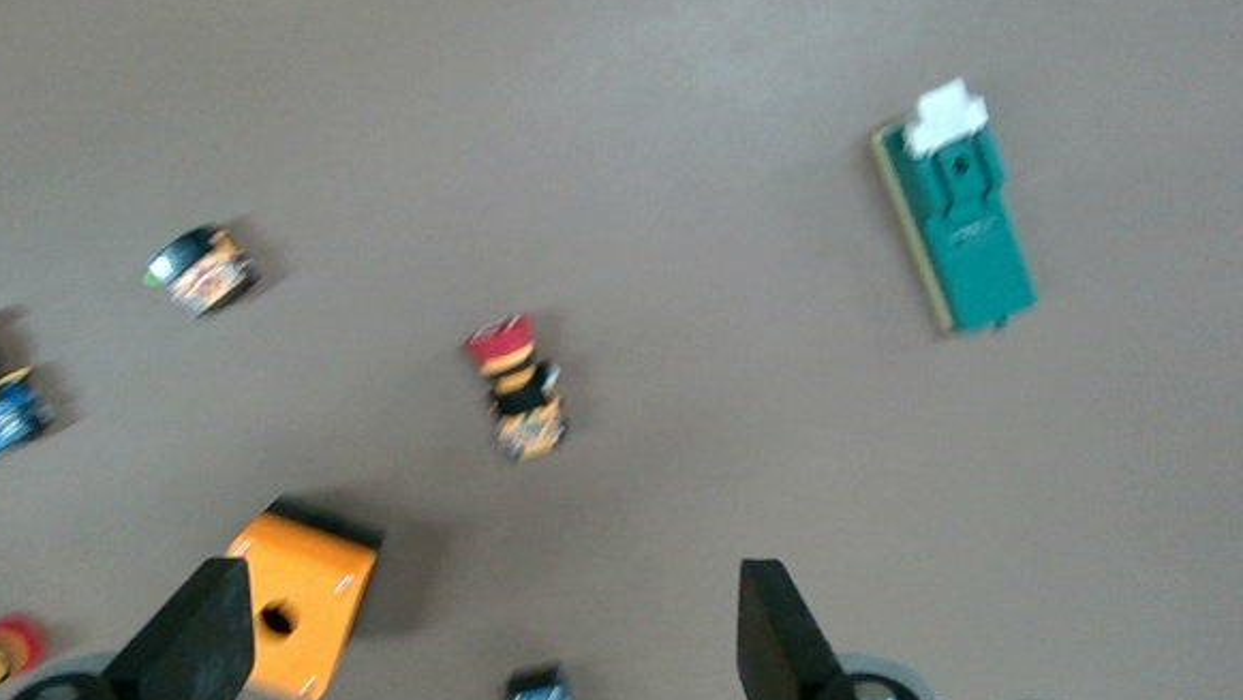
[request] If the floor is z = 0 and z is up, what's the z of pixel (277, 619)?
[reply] It's 2 inches up.
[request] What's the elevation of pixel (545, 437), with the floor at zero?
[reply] Its height is 1 inch.
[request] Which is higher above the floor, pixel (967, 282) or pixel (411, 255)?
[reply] It's pixel (967, 282).
